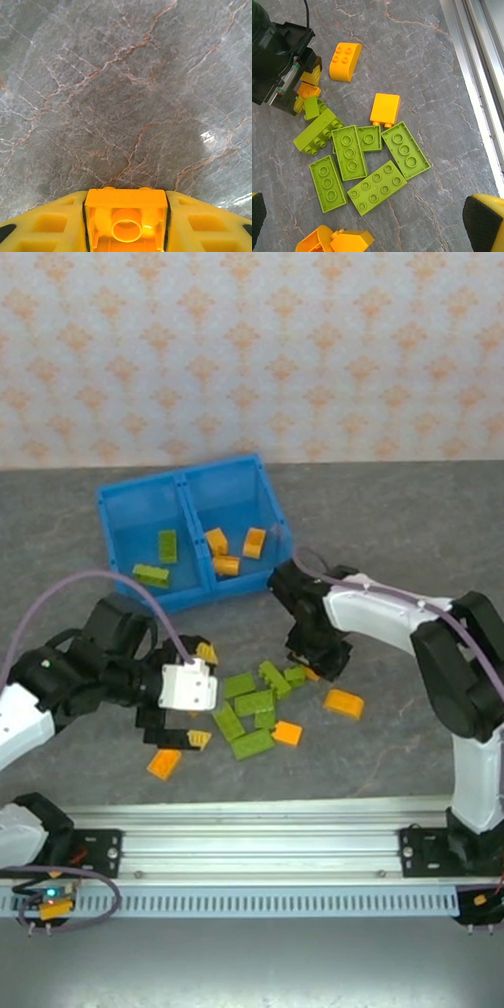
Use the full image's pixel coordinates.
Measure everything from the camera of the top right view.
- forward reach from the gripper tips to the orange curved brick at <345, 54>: 25 centimetres
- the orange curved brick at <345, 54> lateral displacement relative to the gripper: Left: 3 centimetres
